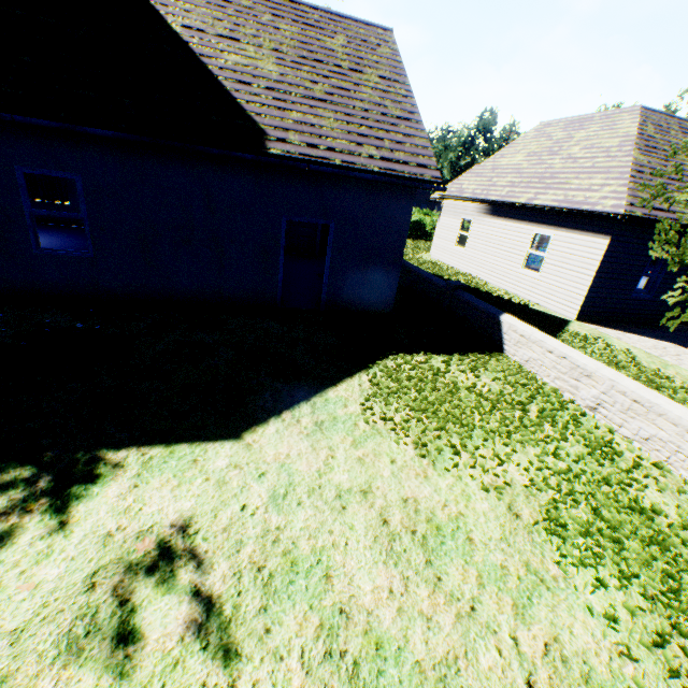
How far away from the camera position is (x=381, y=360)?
684cm

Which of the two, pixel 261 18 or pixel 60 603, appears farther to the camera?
pixel 261 18

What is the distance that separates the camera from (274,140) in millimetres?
7277

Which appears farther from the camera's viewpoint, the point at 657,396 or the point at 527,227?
the point at 527,227

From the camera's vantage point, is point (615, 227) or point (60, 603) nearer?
point (60, 603)

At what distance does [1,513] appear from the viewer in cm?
304

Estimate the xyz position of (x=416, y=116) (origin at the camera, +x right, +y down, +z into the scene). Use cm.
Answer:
(195, -611, 924)

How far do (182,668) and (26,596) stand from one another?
131cm

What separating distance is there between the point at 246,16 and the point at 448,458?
11.8 meters

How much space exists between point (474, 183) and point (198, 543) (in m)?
19.5

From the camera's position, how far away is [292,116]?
779cm

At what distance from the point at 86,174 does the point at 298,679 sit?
27.7 ft

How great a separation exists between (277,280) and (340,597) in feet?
22.8

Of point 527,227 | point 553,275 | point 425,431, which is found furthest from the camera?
point 527,227

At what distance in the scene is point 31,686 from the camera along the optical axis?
2098 mm

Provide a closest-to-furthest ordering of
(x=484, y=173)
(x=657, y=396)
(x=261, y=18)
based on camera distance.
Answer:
(x=657, y=396), (x=261, y=18), (x=484, y=173)

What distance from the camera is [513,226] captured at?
14.4m

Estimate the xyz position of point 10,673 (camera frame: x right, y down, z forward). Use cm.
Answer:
(-207, 205, 214)

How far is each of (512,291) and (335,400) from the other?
471 inches

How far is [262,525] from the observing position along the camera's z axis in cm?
328

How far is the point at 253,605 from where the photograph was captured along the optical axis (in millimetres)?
2654

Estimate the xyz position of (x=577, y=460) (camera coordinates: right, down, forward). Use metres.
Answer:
(3.26, 1.63, 4.80)

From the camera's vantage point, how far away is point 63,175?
259 inches
